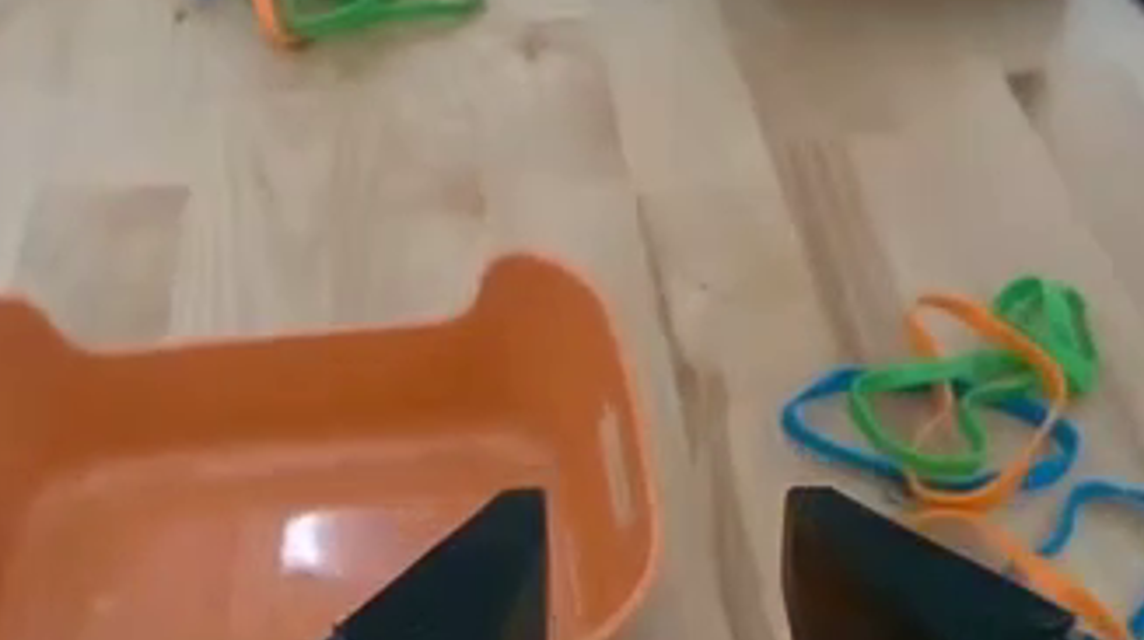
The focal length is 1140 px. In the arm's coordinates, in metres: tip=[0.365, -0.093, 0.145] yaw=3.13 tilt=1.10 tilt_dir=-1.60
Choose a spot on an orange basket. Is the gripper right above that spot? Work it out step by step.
Orange basket: at (190, 491)
Where the gripper would land: below the image
Offset right in the image ≈ -0.098 m
Offset up in the image ≈ 0.107 m
Image right, in the arm's axes = (cos(yaw), sin(yaw)) = (cos(3.13), sin(3.13)) = (-1.000, 0.012)
Image up, in the arm's axes = (-sin(yaw), cos(yaw)) = (-0.012, -1.000)
Move = offset right × image right + offset up × image up = -0.098 × (-1.000, 0.012) + 0.107 × (-0.012, -1.000) = (0.097, -0.108) m
Goal = tip + move = (0.365, -0.093) + (0.097, -0.108) = (0.462, -0.201) m
Distance to move = √(0.097² + (-0.108)²) = 0.145 m
Lined up (within 0.02 m)? 0.145 ≥ 0.02, so no
